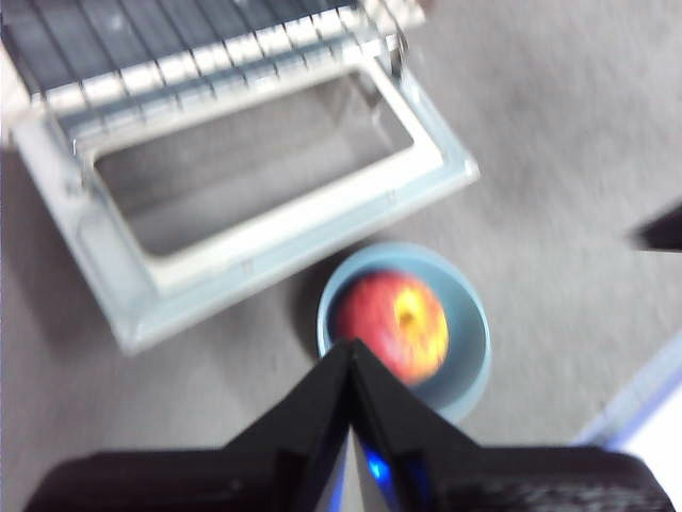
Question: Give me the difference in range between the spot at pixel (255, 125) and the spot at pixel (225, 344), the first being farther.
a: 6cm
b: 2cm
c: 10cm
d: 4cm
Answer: a

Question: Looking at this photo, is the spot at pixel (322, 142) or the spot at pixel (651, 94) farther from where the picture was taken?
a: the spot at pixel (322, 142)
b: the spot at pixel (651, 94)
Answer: b

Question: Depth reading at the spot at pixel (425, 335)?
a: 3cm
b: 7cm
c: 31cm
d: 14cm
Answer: c

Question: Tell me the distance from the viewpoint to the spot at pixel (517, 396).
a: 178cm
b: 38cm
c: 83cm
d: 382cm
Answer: b

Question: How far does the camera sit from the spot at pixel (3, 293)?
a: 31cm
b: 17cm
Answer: a

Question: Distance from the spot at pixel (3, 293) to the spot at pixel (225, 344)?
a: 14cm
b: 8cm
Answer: a

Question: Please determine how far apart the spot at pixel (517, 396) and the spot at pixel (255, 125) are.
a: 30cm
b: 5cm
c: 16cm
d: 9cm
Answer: a

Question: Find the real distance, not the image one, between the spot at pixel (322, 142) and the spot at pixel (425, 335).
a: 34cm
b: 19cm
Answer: b

